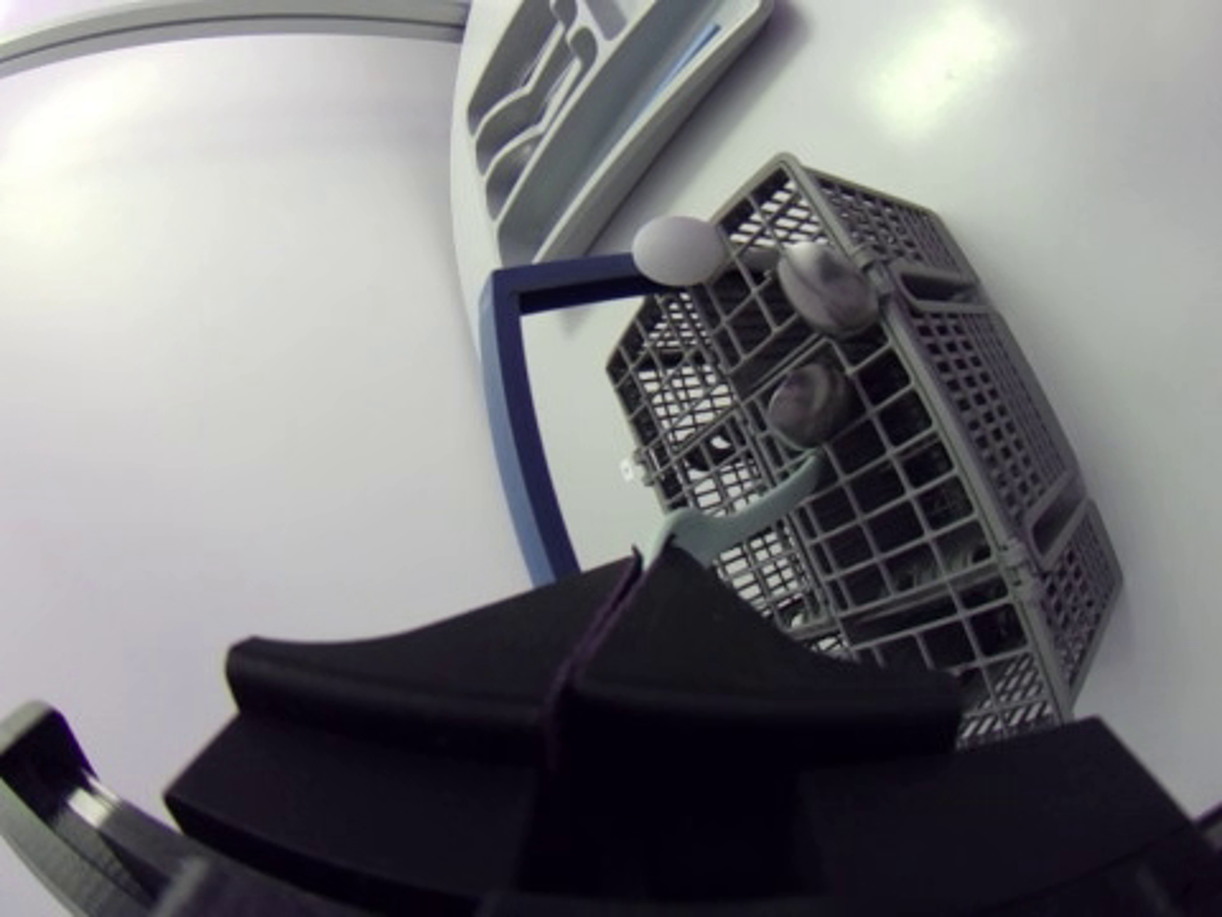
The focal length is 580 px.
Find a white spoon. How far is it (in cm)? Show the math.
Location: (678, 248)
Endpoints: (630, 253), (729, 253)
Span in the image = 729 − 630 = 99 px
Actual span ≈ 3.8 cm
Depth = focal length × actual span ÷ span in the image = 580 × 3.8 ÷ 99 = 22.3 cm
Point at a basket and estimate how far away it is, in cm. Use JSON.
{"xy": [948, 459], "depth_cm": 16.0}
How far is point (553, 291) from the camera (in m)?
0.194
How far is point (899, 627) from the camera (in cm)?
17.7
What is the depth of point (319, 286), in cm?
70.1
